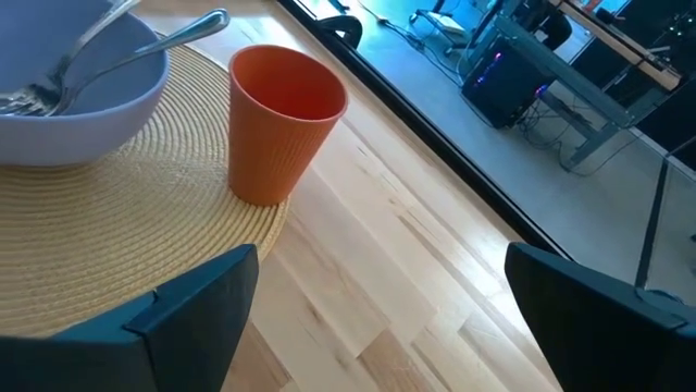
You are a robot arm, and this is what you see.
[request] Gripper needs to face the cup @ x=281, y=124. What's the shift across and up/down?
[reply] 5.5 cm left, 2.1 cm up
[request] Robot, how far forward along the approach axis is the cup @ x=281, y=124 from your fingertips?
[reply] ~12.1 cm
